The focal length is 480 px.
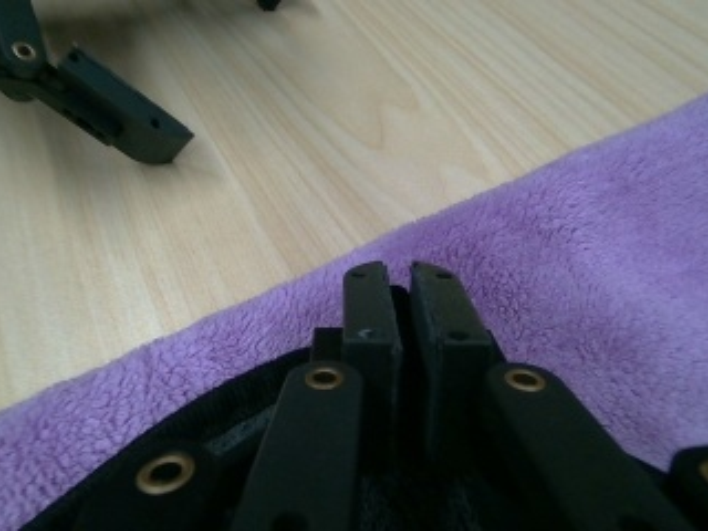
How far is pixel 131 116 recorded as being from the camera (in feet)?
0.48

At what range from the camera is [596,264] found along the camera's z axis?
0.10m

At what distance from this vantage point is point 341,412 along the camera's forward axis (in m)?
0.06

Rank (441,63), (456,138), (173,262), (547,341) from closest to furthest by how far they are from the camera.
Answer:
(547,341) → (173,262) → (456,138) → (441,63)

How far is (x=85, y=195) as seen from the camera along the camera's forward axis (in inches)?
6.45

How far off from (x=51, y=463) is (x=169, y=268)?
0.07m

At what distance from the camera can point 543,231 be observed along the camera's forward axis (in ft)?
0.36

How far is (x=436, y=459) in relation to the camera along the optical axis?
7.8 cm

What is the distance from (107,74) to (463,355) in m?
0.14

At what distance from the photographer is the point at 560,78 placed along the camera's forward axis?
0.18 meters

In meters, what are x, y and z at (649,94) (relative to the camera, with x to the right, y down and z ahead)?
(0.107, -0.062, 0.174)

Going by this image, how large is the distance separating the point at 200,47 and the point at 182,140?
0.243 ft

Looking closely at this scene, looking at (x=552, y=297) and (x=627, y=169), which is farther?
(x=627, y=169)

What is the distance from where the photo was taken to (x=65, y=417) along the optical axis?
9.1 cm

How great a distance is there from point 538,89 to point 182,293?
145 millimetres

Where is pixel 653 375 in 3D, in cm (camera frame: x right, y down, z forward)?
(5.7, 2.1, 9.1)

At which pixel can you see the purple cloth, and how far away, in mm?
[636,253], 108 mm

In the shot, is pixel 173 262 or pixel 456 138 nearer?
pixel 173 262
